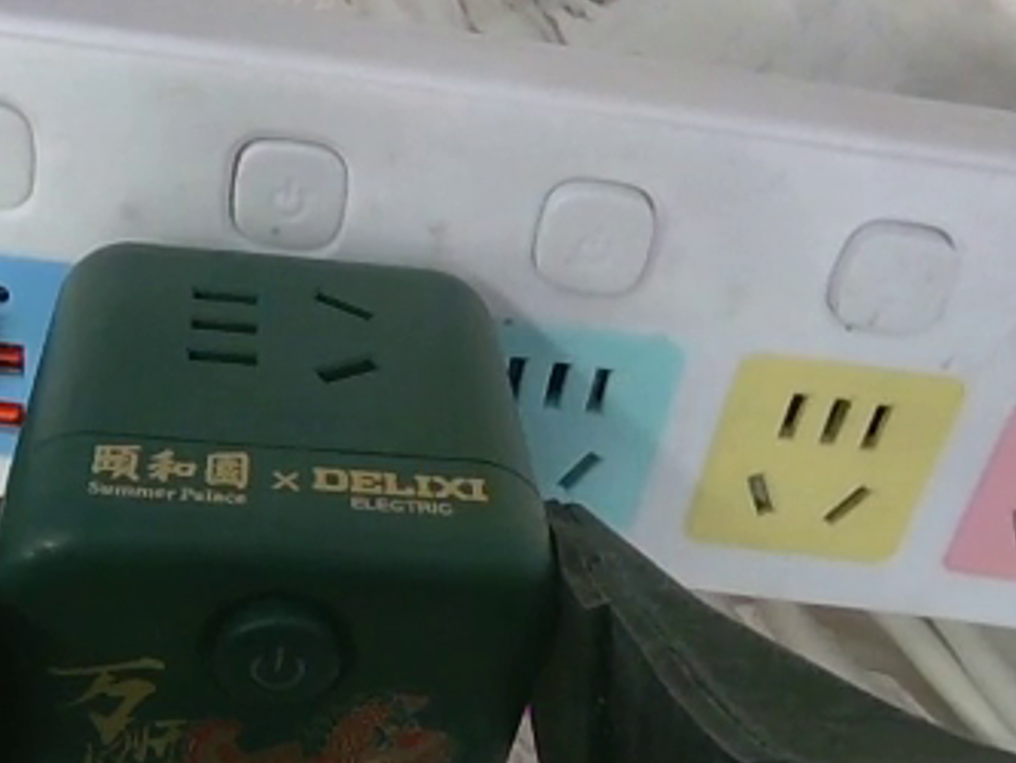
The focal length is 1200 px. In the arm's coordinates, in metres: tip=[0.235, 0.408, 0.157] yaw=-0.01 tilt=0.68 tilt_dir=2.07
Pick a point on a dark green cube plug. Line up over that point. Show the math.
Dark green cube plug: pixel (276, 581)
Spot straight below the gripper: (285, 524)
Offset right in the image ≈ 0.013 m
Offset up in the image ≈ 0.010 m (measured in the arm's xy plane; from this camera angle, the point appears below the landing spot)
Image right, in the arm's axes = (cos(yaw), sin(yaw)) = (cos(-0.01), sin(-0.01)) = (1.000, -0.010)
Image up, in the arm's axes = (-sin(yaw), cos(yaw)) = (0.010, 1.000)
Move = offset right · image right + offset up · image up = 0.013 · (1.000, -0.010) + 0.010 · (0.010, 1.000) = (0.013, 0.010) m
Target = tip + move = (0.235, 0.408) + (0.013, 0.010) = (0.248, 0.418) m
Distance to move = √(0.013² + 0.010²) = 0.016 m
Already lined up (within 0.02 m)? 0.016 < 0.02, so yes
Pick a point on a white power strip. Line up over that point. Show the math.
White power strip: pixel (871, 352)
Spot straight below the gripper: (285, 524)
Offset right in the image ≈ 0.068 m
Offset up in the image ≈ 0.015 m
Image right, in the arm's axes = (cos(yaw), sin(yaw)) = (cos(-0.01), sin(-0.01)) = (1.000, -0.010)
Image up, in the arm's axes = (-sin(yaw), cos(yaw)) = (0.010, 1.000)
Move = offset right · image right + offset up · image up = 0.068 · (1.000, -0.010) + 0.015 · (0.010, 1.000) = (0.068, 0.014) m
Target = tip + move = (0.235, 0.408) + (0.068, 0.014) = (0.303, 0.422) m
Distance to move = √(0.068² + 0.014²) = 0.069 m
Already lined up (within 0.02 m)? 0.069 ≥ 0.02, so no
